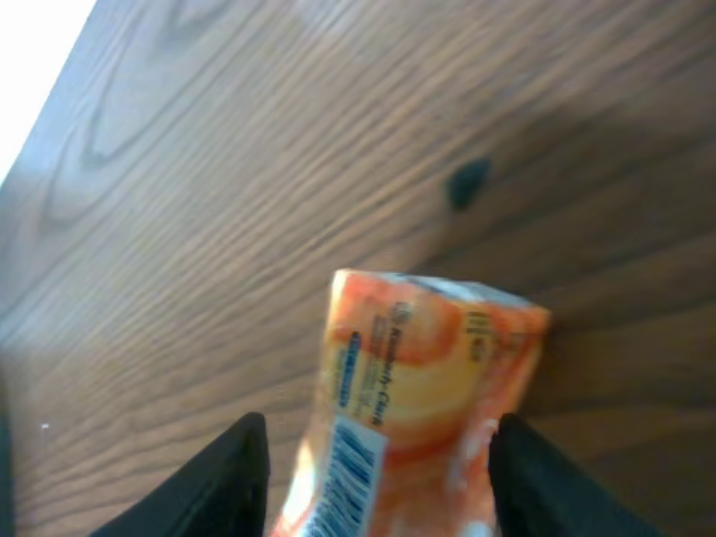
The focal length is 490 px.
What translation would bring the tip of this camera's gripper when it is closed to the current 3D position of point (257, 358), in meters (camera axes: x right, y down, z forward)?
(-0.041, 0.001, 0.094)

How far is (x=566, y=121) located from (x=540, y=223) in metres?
0.03

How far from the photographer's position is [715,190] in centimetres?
9.5

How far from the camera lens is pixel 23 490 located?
35.8cm

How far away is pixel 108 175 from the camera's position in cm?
29.4

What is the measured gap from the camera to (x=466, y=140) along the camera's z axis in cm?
13.4

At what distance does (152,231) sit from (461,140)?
0.583ft

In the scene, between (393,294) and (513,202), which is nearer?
(393,294)

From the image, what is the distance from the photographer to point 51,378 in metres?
0.34

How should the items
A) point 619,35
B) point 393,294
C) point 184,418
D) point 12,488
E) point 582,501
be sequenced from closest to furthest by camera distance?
point 582,501 < point 393,294 < point 619,35 < point 184,418 < point 12,488

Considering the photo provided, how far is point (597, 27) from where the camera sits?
0.11 meters

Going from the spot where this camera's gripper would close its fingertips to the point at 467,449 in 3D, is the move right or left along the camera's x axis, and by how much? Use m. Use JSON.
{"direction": "right", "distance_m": 0.018}

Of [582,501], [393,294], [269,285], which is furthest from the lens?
[269,285]

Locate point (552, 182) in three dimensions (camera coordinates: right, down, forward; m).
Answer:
(0.048, -0.021, 0.117)

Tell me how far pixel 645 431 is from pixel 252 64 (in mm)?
189

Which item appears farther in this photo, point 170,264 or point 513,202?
point 170,264

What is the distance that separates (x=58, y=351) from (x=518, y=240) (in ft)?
1.06

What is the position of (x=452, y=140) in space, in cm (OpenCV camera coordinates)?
(2.7, -3.6, 13.7)

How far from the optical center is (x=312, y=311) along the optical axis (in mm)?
170

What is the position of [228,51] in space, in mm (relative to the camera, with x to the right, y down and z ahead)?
(-57, -96, 215)

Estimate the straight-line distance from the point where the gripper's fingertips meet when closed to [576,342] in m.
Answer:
0.05

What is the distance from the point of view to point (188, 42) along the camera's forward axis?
0.788 feet

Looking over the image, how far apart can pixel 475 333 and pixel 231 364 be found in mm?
138

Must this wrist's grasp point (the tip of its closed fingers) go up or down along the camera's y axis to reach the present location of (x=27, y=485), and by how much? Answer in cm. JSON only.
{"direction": "down", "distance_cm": 12.3}

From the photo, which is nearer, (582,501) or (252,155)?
(582,501)

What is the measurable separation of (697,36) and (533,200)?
0.05 metres

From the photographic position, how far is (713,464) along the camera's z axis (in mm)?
92
